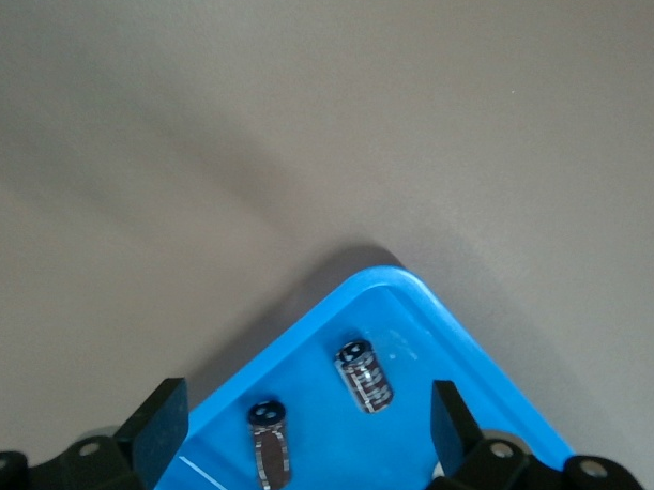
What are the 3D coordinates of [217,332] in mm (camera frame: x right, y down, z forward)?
(-80, 64, 307)

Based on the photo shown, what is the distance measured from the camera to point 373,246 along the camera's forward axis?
296 millimetres

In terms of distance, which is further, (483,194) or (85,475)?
(483,194)

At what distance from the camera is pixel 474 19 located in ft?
0.851

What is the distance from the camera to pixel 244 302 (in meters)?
0.302

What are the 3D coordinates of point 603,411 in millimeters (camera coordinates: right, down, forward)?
(239, 144, 351)

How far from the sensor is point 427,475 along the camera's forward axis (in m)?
0.351

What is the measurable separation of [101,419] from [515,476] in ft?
1.066

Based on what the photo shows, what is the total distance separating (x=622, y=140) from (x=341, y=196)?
7.97 inches

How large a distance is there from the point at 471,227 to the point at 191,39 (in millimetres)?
223

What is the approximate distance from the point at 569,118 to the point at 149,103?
279 millimetres

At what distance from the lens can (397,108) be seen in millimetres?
271

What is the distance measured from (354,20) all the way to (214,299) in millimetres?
208

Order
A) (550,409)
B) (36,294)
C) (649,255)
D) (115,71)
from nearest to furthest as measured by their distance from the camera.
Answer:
(115,71), (36,294), (649,255), (550,409)

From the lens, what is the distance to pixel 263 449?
0.307 m

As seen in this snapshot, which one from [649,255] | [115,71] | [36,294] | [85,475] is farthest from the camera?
[649,255]

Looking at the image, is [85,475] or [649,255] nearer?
[85,475]

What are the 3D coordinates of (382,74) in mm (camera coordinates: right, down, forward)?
(36, -110, 265)

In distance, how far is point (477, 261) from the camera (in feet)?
1.000

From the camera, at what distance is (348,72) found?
0.263 metres

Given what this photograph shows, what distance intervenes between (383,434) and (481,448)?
0.835 ft

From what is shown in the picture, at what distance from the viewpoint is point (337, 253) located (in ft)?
0.972

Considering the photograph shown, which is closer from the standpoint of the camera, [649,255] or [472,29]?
[472,29]
